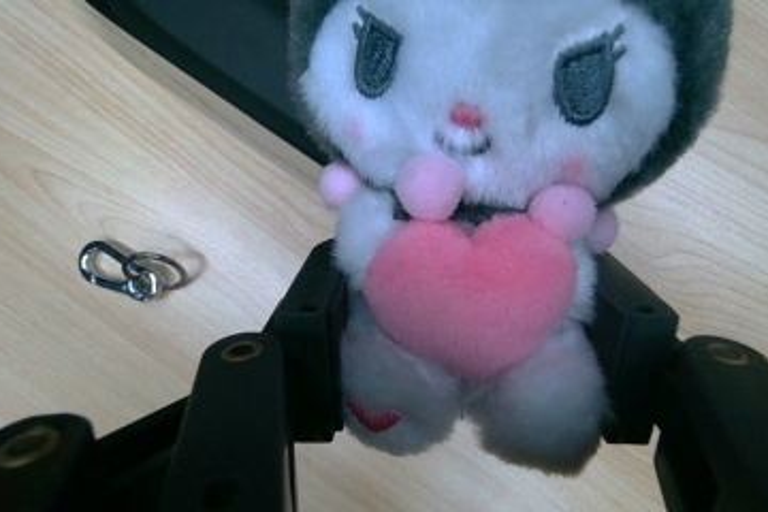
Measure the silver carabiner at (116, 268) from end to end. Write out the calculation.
True size ≈ 5.6 cm
Edge pixels: (80, 260), (182, 285)
Apparent size = √((182 - 80)² + (285 - 260)²) = 105 px
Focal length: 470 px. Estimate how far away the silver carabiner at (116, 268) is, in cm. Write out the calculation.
Depth = focal length · true size / apparent size = 470 · 5.6 / 105 = 25.1 cm
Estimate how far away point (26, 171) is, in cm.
24.8
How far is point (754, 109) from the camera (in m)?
0.224
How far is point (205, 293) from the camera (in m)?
0.244
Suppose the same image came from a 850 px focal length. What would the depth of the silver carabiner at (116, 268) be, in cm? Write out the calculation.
Depth = focal length · true size / apparent size = 850 · 5.6 / 105 = 45.3 cm
